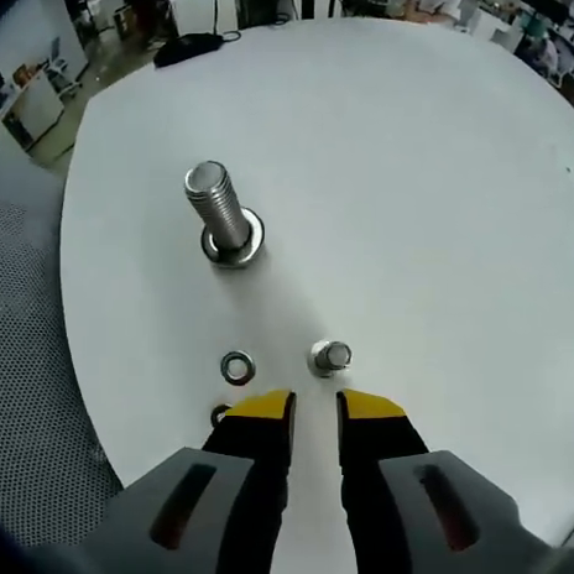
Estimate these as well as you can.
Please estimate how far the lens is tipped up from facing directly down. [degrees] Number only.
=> 17
